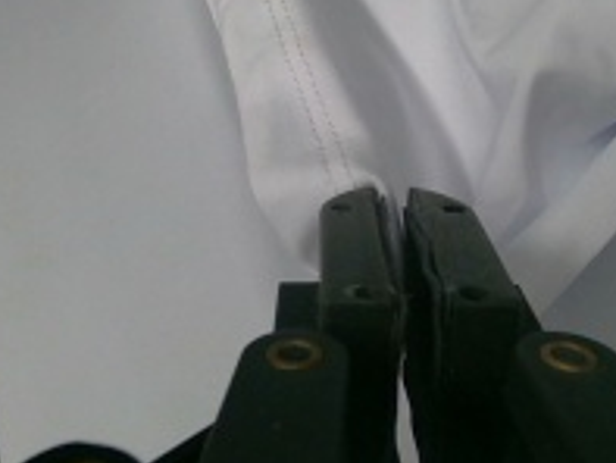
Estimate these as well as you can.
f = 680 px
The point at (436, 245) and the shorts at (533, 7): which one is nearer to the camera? the point at (436, 245)
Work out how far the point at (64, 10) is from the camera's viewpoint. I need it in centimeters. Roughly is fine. approximately 21 cm
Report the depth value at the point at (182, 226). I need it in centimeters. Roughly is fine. approximately 17 cm
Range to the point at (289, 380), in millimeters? approximately 65 mm
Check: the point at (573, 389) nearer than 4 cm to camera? no
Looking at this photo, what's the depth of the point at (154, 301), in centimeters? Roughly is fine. approximately 16 cm
